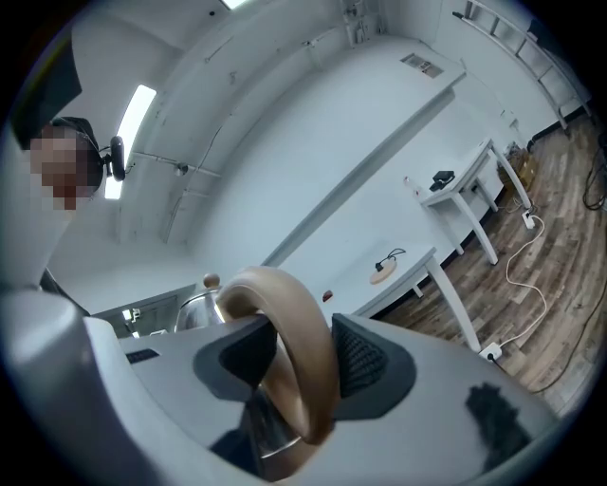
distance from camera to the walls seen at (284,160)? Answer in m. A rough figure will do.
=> In this image, the depth of the walls seen at (284,160) is roughly 1.6 m.
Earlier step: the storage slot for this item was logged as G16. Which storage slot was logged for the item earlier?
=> Slot G16
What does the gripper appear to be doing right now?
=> It seems to be gripping a metal kettle or pot by its curved, wood-coloured handle.
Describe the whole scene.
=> A gripper with dark pads holds a curved, wood-coloured handle in a white room seen through a fisheye lens. White tables with a few small items on them stand along the wall, and white power strips and cables lie on the wood-look floor. A person with a blurred face is at the upper left.
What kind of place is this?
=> It is a white-walled indoor room with white tables and a wood-look floor.
